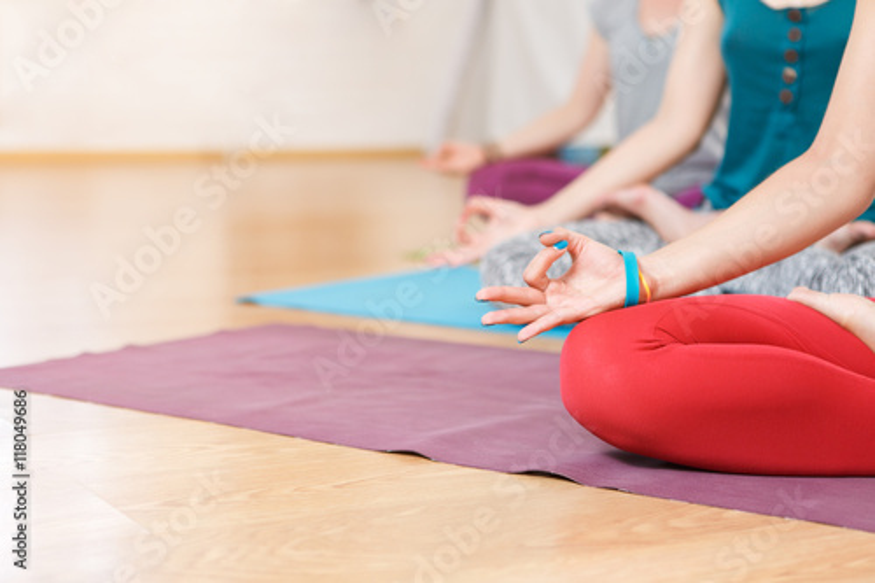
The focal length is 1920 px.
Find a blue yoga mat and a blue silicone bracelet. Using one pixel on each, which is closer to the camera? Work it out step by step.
Blue yoga mat: pixel (398, 300), depth ≈ 308.3 cm
Blue silicone bracelet: pixel (630, 279), depth ≈ 206.3 cm
Comparison: 206.3 < 308.3
Answer: blue silicone bracelet
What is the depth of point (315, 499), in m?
2.009
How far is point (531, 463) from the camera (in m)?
2.100
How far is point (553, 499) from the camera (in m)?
2.006
